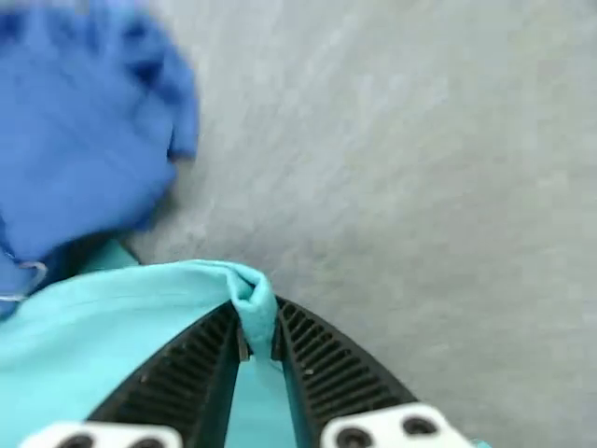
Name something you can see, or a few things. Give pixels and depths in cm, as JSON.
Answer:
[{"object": "blue cloth", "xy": [85, 122], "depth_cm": 20.1}]

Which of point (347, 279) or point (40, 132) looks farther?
point (347, 279)

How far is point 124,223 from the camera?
21.5 centimetres

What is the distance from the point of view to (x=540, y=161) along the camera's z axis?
30.7cm

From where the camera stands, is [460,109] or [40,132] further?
[460,109]

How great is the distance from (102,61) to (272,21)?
105 mm

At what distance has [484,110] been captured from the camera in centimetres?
29.5

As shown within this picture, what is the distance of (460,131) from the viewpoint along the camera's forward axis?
0.963ft

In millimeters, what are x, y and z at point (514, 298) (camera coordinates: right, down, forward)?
(166, 57, 314)

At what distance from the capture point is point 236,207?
271mm

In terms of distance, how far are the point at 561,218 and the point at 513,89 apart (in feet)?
0.335

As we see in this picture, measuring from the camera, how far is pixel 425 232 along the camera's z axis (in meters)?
0.296

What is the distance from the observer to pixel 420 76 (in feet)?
0.932

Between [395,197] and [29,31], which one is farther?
[395,197]

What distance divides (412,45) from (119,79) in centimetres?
18.4

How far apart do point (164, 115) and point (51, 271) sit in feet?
0.330

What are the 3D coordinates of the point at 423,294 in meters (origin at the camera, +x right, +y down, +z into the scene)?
(0.095, 0.052, 0.300)

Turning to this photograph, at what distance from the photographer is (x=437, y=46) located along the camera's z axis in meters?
0.284
